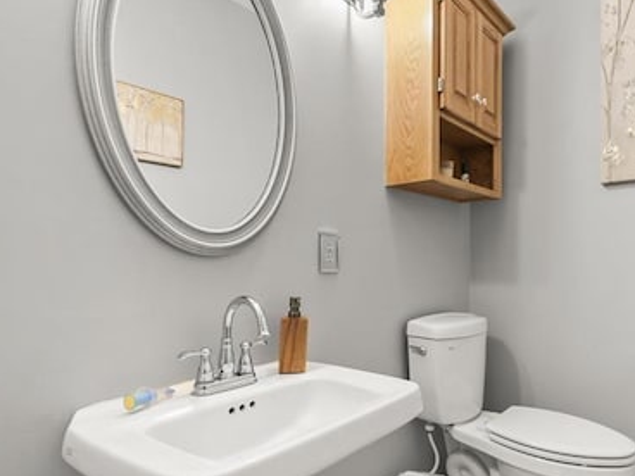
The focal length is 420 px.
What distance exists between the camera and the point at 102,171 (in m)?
0.88

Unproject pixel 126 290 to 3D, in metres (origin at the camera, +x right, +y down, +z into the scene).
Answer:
(-0.37, 0.11, 0.89)

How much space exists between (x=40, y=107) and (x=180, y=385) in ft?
1.93

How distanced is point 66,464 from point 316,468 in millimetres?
478

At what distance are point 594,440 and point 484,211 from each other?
105 centimetres

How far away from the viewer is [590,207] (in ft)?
5.25

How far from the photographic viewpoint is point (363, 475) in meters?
1.35

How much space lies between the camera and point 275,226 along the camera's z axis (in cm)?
117

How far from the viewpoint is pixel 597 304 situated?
1553 mm

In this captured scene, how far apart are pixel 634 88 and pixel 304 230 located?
4.50 feet

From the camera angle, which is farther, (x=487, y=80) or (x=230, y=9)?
(x=487, y=80)

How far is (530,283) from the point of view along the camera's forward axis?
1.74 meters

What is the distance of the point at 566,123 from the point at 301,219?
4.12ft

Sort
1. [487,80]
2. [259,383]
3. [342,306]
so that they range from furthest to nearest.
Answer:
[487,80] → [342,306] → [259,383]

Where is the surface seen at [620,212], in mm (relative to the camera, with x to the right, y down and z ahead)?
(1189, -95, 1526)

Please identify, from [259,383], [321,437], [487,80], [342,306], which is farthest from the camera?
[487,80]

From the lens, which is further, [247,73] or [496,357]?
[496,357]

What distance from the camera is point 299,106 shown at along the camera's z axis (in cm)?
126

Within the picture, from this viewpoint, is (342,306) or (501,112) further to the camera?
(501,112)

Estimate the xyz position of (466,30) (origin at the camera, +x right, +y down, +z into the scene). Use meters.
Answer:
(0.56, -0.75, 1.55)

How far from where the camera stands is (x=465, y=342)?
1.50 meters

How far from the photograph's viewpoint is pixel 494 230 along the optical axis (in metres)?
1.87

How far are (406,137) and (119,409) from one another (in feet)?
3.72
